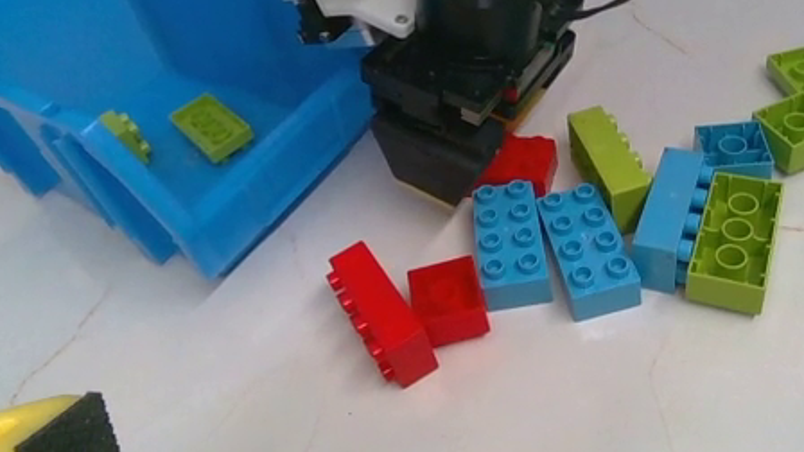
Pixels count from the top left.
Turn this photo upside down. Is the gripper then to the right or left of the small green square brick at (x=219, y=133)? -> Left.
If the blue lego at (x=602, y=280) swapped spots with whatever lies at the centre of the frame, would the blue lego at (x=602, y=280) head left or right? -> Left.
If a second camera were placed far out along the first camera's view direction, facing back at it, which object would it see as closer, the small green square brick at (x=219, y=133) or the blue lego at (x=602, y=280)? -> The small green square brick.
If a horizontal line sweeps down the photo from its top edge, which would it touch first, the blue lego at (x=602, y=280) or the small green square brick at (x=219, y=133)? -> The small green square brick.
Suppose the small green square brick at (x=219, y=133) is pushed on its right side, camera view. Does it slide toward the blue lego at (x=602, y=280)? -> No.
